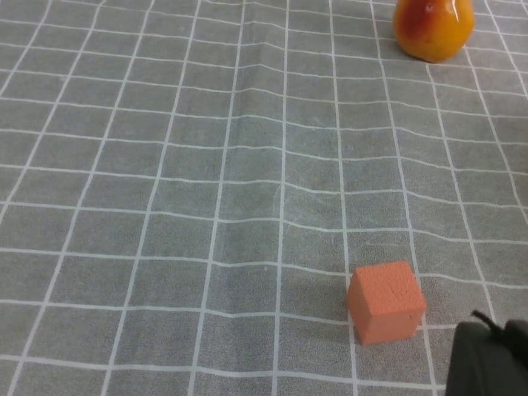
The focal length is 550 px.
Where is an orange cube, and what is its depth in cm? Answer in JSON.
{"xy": [386, 302], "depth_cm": 32.3}
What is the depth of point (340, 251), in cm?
38.8
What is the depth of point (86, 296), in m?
0.345
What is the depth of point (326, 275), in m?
0.373
